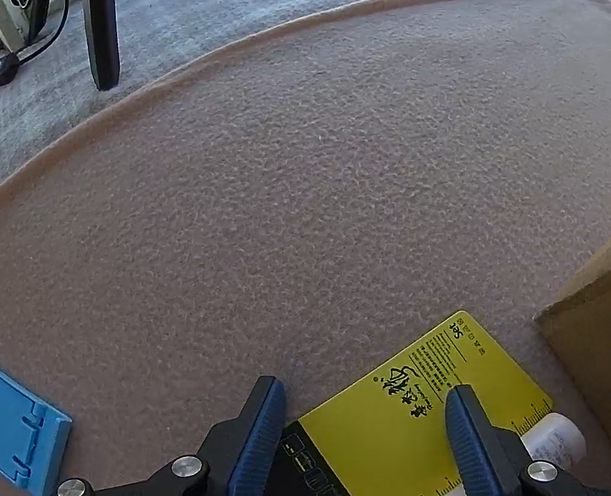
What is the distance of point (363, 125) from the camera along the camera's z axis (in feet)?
0.554

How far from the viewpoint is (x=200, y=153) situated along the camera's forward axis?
165 millimetres

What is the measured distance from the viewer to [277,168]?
0.524ft

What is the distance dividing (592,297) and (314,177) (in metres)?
0.108

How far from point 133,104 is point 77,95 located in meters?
0.050

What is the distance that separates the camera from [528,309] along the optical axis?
0.131 metres

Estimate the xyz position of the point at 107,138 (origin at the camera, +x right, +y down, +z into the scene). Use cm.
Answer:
(-9.5, -5.3, 17.3)

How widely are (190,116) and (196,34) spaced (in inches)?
2.92

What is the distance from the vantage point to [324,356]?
0.127 meters

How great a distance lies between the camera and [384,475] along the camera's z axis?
10.5 centimetres

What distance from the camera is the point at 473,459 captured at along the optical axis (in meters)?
0.078

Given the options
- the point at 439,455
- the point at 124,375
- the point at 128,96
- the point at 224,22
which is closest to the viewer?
the point at 439,455

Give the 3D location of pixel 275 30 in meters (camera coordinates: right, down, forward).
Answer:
(-0.020, -0.118, 0.200)

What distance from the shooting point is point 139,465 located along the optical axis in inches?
4.44

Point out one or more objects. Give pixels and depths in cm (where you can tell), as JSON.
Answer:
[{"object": "pink felt-covered bench", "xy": [296, 202], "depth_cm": 15.3}, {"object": "yellow-and-black ruler card", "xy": [397, 427], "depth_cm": 11.1}, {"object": "blue plastic phone stand", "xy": [2, 424]}]

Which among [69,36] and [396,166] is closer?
[396,166]

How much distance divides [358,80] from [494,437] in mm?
162

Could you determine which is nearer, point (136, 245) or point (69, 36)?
point (136, 245)
